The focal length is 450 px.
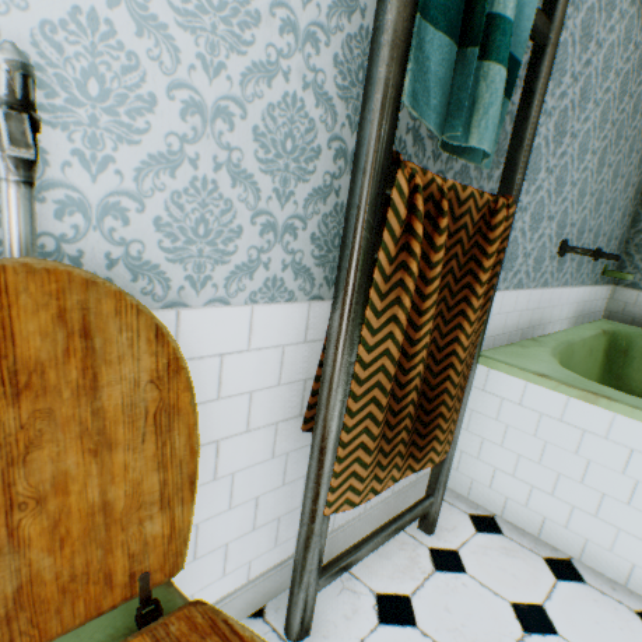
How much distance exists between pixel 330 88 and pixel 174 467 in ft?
3.40

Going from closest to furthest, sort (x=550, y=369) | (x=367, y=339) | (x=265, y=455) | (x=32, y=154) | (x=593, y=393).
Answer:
(x=32, y=154) < (x=367, y=339) < (x=265, y=455) < (x=593, y=393) < (x=550, y=369)

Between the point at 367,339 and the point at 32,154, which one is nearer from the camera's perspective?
the point at 32,154

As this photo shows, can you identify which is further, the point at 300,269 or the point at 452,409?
the point at 452,409

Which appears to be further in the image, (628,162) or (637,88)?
(628,162)

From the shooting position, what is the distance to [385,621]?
161 centimetres

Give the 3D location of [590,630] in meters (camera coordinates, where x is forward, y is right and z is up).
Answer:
(1.64, 1.10, -1.26)

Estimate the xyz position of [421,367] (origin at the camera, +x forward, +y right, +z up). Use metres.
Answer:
(1.51, 0.35, -0.16)

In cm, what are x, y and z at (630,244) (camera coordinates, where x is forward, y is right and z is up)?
(427, 309, 76)

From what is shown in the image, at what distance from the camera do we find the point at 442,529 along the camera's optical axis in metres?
2.16

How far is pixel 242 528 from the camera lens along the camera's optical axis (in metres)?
1.46

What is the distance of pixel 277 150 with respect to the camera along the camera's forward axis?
1185mm

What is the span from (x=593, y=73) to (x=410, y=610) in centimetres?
293

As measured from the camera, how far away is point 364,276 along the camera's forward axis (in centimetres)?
121

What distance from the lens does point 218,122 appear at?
106cm

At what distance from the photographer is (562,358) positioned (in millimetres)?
2991

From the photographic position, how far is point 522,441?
2216 mm

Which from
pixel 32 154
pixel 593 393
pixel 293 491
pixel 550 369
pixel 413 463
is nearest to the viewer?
pixel 32 154

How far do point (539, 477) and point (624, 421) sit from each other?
52cm

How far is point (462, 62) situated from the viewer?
1216 millimetres

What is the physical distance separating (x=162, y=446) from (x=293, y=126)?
0.84 m

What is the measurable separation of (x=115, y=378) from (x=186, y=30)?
705 mm

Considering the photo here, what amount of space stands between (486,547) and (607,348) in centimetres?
285
